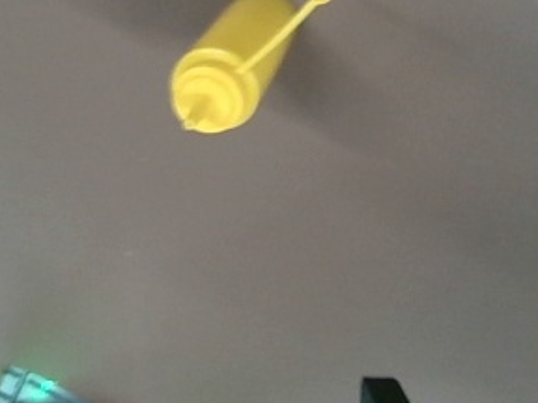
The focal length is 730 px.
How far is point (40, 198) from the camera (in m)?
0.627
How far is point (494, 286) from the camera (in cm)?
54.8
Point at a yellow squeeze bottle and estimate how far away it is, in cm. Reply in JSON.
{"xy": [223, 77], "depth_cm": 36.8}
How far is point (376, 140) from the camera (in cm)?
52.1
